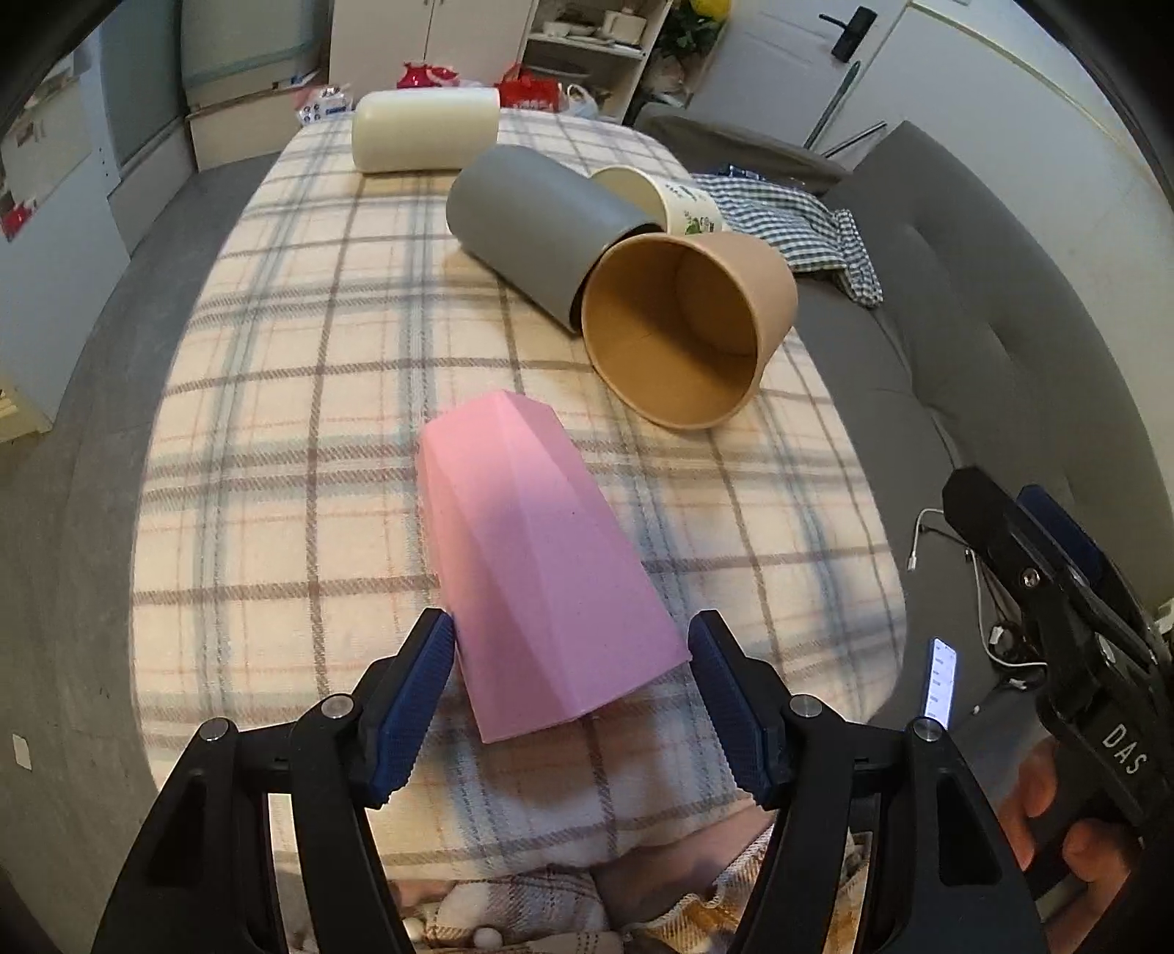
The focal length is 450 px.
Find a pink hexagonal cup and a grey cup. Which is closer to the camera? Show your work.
Pink hexagonal cup: at (564, 624), depth ≈ 10.4 cm
Grey cup: at (536, 220), depth ≈ 17.7 cm
Comparison: 10.4 < 17.7
Answer: pink hexagonal cup
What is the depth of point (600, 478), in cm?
19.5
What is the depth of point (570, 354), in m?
0.219
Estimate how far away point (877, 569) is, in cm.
21.9
